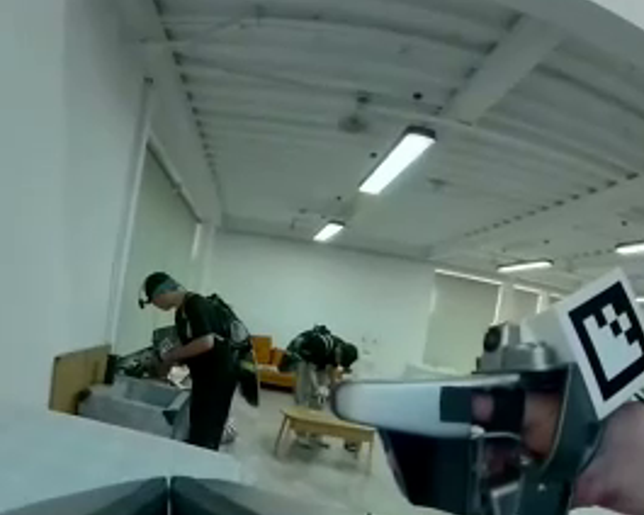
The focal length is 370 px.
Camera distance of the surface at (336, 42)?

2.052 metres

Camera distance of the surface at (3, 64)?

0.750 metres

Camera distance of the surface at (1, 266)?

0.843 metres

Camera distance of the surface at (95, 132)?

1.443 metres

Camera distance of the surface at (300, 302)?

4.729 metres

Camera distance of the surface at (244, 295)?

4.636 metres

